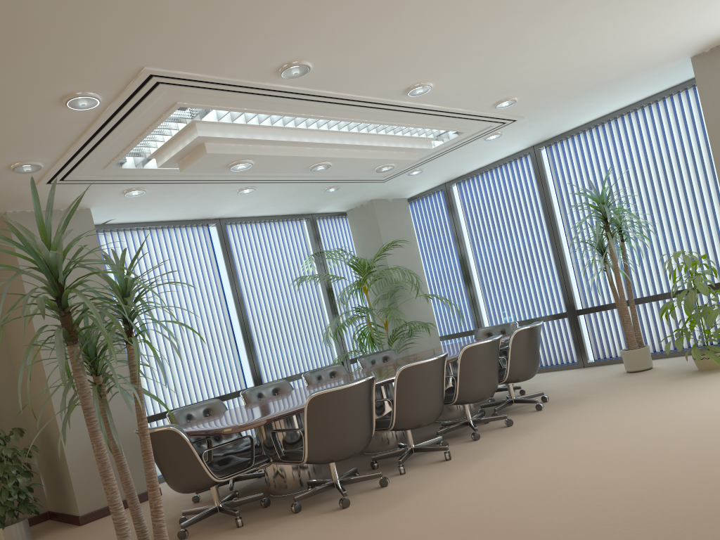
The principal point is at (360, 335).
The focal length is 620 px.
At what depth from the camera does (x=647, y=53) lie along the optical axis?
5621 millimetres

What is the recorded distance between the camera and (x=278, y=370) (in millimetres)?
8576

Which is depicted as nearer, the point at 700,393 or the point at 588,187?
the point at 700,393

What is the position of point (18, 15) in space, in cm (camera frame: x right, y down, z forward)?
(-163, -153, 295)

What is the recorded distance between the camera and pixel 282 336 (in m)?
8.78

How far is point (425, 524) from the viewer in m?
3.65

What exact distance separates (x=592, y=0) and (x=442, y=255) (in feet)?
18.3

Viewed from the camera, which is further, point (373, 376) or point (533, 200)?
point (533, 200)

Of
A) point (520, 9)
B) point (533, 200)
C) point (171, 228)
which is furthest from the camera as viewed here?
point (533, 200)

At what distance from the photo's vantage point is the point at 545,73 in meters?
5.52

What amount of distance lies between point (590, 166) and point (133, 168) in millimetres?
5561

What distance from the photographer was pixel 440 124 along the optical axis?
630 centimetres

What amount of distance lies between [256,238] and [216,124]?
3791 mm

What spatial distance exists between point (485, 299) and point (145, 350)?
4934 millimetres

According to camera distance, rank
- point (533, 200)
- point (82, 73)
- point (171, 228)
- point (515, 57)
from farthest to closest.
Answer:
point (533, 200) > point (171, 228) > point (515, 57) > point (82, 73)

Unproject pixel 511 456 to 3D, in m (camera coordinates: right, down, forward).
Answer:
(1.15, 0.92, 4.71)

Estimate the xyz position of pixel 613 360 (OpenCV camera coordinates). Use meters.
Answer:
(3.27, 0.31, 7.99)

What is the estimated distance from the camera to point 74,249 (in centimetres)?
619

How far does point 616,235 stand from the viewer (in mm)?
7288

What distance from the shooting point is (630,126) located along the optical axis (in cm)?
744

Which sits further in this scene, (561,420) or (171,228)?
(171,228)

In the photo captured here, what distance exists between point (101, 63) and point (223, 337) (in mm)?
4831

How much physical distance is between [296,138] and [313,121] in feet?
0.70
